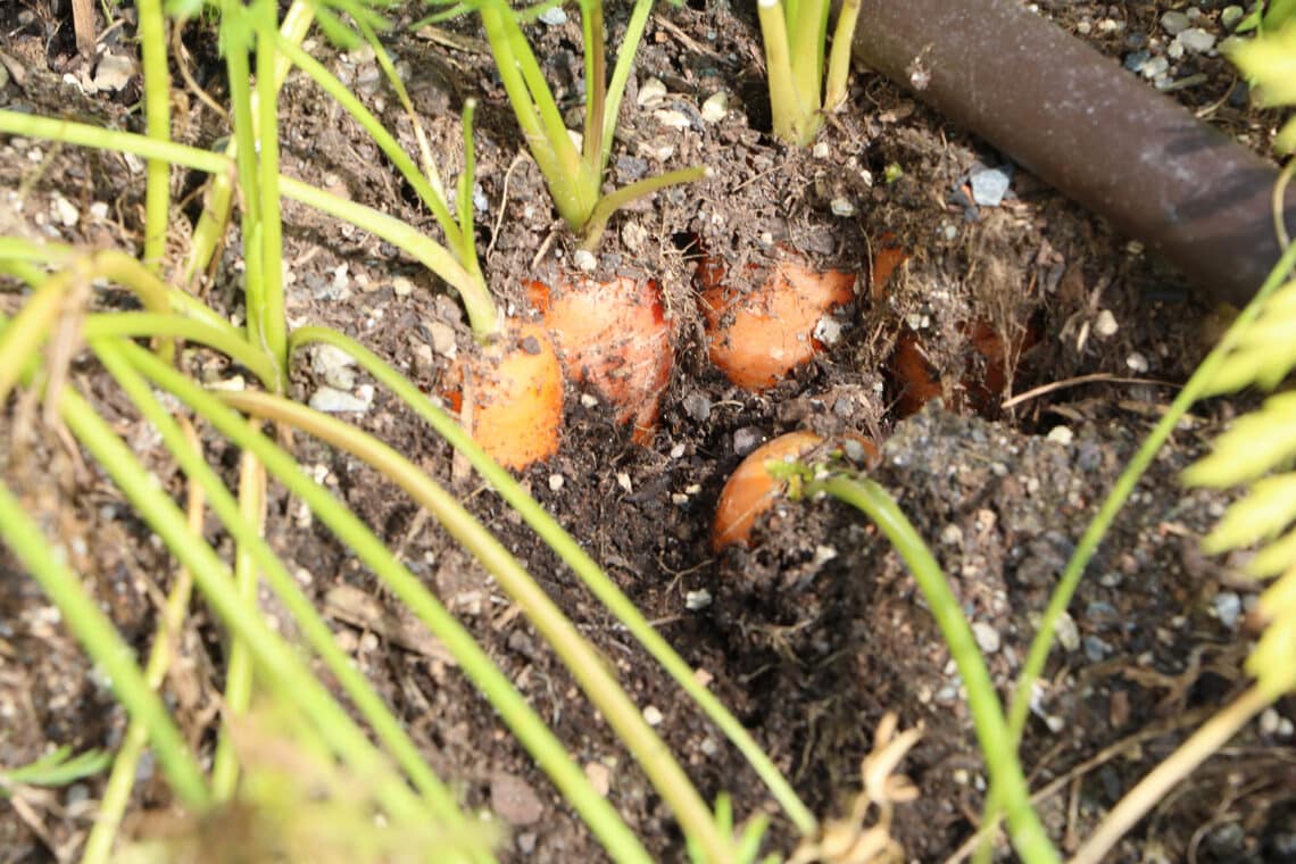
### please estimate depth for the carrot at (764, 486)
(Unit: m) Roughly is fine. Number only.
0.34

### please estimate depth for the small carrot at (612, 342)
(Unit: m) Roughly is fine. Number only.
0.37

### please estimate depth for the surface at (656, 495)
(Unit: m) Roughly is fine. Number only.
0.37

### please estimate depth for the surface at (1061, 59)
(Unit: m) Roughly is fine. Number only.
0.33

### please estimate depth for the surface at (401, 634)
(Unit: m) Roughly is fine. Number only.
0.31

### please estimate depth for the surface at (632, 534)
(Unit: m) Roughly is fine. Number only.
0.36

